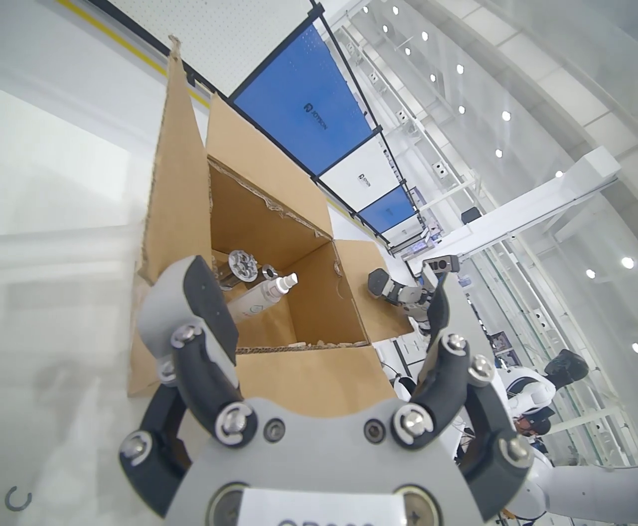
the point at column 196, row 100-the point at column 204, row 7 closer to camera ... The point at column 204, row 7.
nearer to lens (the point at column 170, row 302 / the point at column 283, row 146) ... The point at column 170, row 302.
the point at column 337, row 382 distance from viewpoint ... 27 cm.
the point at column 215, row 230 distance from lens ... 40 cm.
